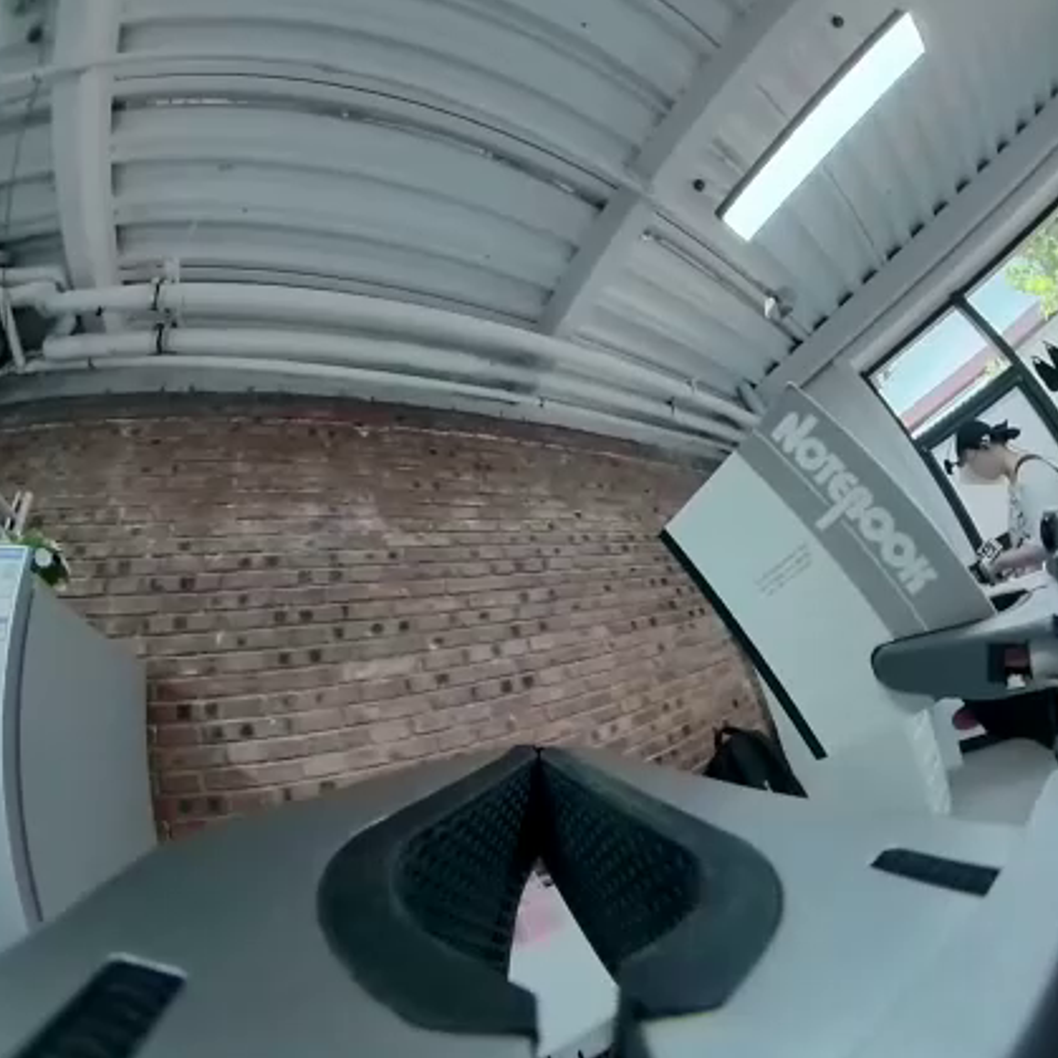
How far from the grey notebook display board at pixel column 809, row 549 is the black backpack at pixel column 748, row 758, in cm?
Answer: 127.3 cm
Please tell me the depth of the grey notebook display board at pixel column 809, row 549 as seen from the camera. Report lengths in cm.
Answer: 19.5 cm
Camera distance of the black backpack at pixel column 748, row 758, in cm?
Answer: 112.4 cm
